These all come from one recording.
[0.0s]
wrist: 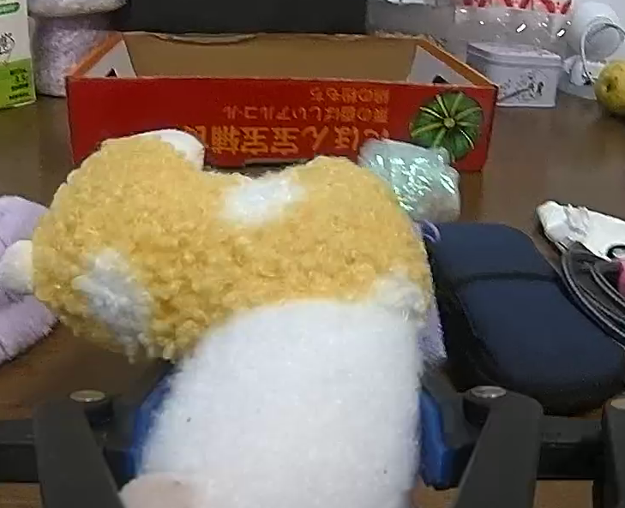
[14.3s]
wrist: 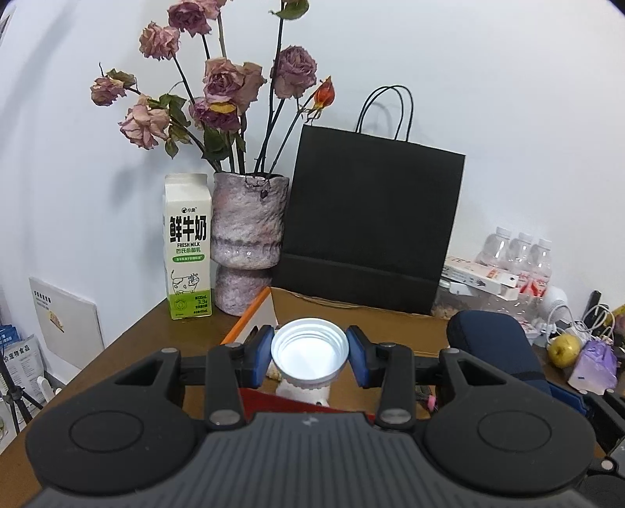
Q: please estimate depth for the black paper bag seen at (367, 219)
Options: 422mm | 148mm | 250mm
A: 422mm
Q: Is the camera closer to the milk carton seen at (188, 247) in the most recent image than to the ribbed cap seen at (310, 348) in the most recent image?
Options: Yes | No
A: No
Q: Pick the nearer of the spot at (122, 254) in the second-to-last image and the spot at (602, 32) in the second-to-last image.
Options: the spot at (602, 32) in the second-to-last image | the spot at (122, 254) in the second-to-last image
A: the spot at (122, 254) in the second-to-last image
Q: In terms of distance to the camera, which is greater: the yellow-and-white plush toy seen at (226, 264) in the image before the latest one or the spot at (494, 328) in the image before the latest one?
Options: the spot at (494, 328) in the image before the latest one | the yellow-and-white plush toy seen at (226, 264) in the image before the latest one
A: the spot at (494, 328) in the image before the latest one
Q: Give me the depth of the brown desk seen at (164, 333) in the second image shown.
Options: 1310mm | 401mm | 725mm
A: 401mm
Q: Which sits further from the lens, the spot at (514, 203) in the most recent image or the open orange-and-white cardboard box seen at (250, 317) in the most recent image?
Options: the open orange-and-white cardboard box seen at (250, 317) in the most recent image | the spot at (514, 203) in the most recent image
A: the spot at (514, 203) in the most recent image
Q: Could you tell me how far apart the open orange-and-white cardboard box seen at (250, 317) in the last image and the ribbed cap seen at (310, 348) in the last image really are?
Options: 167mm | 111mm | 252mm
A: 252mm
